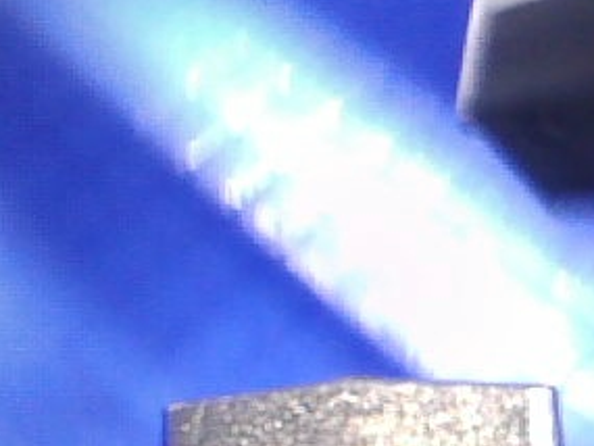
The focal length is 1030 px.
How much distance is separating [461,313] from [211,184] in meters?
0.10

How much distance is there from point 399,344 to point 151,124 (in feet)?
0.39

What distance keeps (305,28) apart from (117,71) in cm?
7.1

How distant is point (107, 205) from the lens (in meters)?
0.34

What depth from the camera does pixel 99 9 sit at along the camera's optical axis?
0.38 meters

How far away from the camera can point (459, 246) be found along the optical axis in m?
0.33

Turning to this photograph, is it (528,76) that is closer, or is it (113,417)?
(528,76)

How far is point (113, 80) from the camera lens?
370mm

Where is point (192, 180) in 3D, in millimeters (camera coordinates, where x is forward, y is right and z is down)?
(346, -35, -14)

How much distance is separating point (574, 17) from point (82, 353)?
0.21 m

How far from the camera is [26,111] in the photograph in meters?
0.35

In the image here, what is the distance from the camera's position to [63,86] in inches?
14.27

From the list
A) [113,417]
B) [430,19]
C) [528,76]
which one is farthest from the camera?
[430,19]

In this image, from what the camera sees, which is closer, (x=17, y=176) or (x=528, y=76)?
(x=528, y=76)

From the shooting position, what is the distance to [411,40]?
0.34 m

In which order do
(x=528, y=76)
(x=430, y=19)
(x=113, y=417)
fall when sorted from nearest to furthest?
(x=528, y=76)
(x=113, y=417)
(x=430, y=19)

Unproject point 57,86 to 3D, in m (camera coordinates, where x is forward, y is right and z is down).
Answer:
(0.362, -0.083, -0.047)

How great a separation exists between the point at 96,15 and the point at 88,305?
0.12m

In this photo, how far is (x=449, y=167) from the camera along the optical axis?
332mm

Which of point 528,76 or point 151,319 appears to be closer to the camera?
point 528,76

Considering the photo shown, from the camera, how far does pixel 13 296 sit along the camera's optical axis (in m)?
0.32

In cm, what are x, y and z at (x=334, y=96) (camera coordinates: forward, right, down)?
(34.8, 1.2, -4.2)

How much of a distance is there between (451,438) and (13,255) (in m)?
0.24
